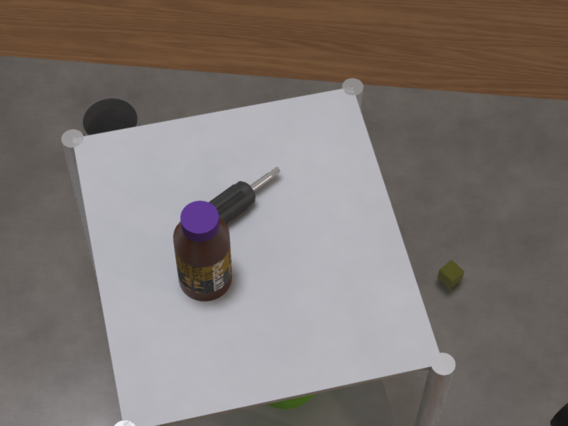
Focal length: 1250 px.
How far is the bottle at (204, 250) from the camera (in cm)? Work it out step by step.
Physical size ≈ 4.4 cm
Edge pixels: (175, 253), (230, 249)
Size in the image = √((230 − 175)² + (253 − 249)²) = 55 px
Distance from the camera = focal length × physical size ÷ size in the image = 1250 × 4.4 ÷ 55 = 100.0 cm
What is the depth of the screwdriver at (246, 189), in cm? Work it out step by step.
Physical size ≈ 2.0 cm
Edge pixels: (241, 181), (254, 200)
Size in the image = √((254 − 241)² + (200 − 181)²) = 23 px
Distance from the camera = focal length × physical size ÷ size in the image = 1250 × 2.0 ÷ 23 = 108.7 cm
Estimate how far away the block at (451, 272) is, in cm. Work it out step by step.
Physical size ≈ 2.4 cm
Edge pixels: (443, 282), (458, 266)
Size in the image = √((458 − 443)² + (282 − 266)²) = 22 px
Distance from the camera = focal length × physical size ÷ size in the image = 1250 × 2.4 ÷ 22 = 136.4 cm
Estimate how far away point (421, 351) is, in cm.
102.6
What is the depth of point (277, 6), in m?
2.69
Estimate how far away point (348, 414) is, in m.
1.29
